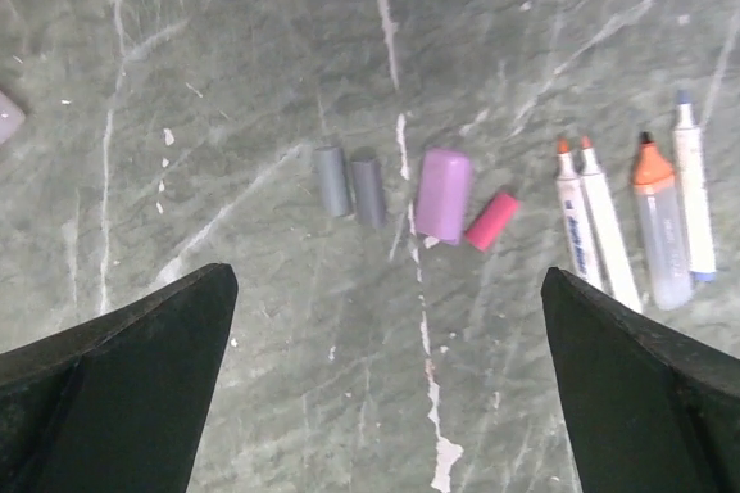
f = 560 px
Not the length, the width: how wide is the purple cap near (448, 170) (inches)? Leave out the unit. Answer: 0.9
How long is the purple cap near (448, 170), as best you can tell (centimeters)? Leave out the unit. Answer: 4.0
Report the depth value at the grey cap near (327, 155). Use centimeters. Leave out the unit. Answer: 25.0
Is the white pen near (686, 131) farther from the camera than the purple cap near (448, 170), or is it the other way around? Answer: white pen
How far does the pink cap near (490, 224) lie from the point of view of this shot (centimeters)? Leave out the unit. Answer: 27.4
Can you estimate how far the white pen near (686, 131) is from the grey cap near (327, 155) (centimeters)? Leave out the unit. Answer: 19.3
